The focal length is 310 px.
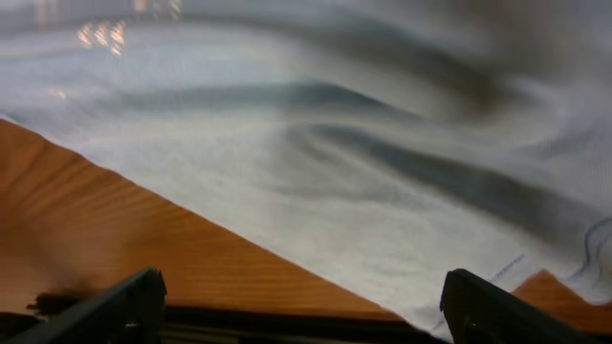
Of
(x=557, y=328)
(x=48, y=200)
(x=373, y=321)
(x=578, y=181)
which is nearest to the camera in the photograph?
(x=557, y=328)

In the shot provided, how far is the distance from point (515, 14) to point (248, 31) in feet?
0.338

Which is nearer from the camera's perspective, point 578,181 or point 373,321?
point 578,181

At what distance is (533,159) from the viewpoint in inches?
5.26

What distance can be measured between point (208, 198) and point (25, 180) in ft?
0.628

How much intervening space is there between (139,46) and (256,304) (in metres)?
0.225

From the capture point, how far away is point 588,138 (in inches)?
4.83

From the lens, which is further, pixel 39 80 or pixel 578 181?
pixel 39 80

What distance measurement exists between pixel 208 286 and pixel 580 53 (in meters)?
0.295

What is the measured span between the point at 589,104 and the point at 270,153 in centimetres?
14.0

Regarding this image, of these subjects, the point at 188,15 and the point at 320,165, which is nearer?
the point at 188,15

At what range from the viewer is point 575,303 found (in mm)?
172

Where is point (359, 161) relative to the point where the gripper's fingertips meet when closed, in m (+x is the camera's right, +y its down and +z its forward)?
(0.029, -0.040, 0.065)

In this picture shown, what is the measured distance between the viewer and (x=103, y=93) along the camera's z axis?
184 millimetres

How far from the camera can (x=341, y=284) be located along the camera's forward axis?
225mm

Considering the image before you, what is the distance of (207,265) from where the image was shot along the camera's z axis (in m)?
0.264

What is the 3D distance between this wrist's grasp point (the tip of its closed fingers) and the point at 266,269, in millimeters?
156

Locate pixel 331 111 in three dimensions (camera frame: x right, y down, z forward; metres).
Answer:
(0.013, -0.028, 0.148)

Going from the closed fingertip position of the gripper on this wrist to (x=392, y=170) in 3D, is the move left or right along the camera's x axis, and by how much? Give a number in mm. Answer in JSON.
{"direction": "right", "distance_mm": 45}

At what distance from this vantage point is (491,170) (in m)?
0.142

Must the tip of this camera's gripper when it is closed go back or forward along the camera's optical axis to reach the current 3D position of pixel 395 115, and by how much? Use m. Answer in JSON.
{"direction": "forward", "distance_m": 0.045}

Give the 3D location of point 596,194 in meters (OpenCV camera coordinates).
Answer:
(0.128, 0.010, 0.134)

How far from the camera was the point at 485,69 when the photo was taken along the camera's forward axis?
0.390ft

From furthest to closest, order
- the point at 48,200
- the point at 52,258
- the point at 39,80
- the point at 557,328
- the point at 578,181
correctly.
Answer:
the point at 52,258 > the point at 48,200 > the point at 39,80 > the point at 578,181 > the point at 557,328

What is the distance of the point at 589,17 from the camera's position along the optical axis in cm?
10.2

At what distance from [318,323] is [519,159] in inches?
7.92

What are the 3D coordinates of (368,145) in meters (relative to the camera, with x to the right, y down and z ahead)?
(0.032, -0.012, 0.153)
